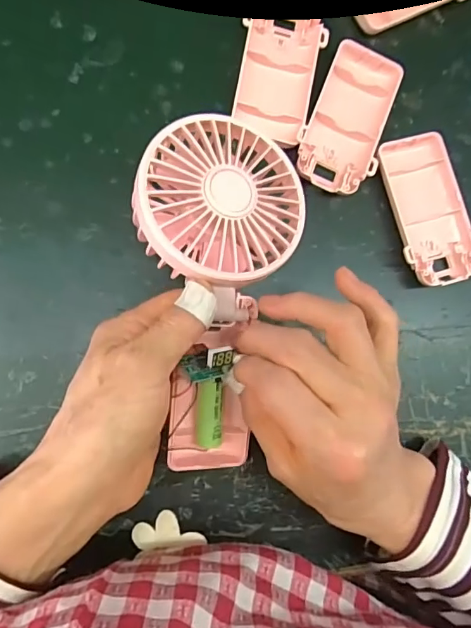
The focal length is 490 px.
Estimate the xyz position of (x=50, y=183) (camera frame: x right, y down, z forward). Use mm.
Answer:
(-109, -77, 287)

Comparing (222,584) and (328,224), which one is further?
(328,224)

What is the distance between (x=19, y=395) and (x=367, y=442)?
191 millimetres

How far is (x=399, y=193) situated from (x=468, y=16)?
0.474ft

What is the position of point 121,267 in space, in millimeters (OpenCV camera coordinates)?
(-68, -28, 289)

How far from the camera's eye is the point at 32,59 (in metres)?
0.29

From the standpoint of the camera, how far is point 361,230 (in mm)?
315

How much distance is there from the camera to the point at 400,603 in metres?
0.30

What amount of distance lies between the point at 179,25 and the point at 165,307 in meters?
0.19

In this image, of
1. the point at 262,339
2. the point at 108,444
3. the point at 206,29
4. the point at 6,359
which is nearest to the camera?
the point at 108,444

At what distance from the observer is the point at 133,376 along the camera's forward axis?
20.1 cm

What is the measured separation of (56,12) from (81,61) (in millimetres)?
32

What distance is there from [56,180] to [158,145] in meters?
0.09

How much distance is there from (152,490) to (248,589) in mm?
91

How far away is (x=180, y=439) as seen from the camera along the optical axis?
265 millimetres

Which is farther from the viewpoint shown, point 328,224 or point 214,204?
point 328,224

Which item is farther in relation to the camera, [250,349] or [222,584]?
[250,349]

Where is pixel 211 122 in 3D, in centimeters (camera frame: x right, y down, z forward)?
(-1.3, -9.9, 25.0)

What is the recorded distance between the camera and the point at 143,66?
0.30m

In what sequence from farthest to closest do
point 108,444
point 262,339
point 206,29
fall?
point 206,29
point 262,339
point 108,444

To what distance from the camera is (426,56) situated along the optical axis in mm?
329

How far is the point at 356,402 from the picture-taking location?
211 millimetres

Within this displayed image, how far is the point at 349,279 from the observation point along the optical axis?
0.24 meters
